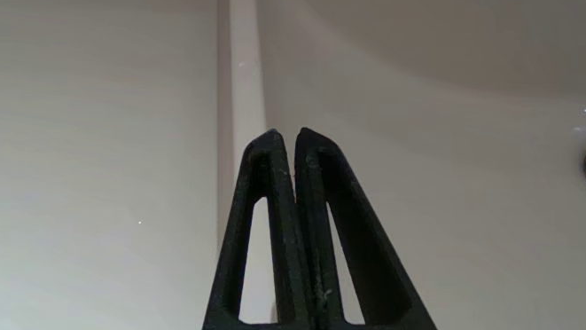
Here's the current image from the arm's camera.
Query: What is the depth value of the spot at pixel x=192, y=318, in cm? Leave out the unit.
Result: 26.8
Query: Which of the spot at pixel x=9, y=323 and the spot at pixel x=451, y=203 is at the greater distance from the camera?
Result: spot at pixel x=451, y=203
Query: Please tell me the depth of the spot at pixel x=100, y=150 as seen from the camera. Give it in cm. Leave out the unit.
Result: 33.2
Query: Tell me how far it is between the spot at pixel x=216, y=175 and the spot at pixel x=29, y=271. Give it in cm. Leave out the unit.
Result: 11.3
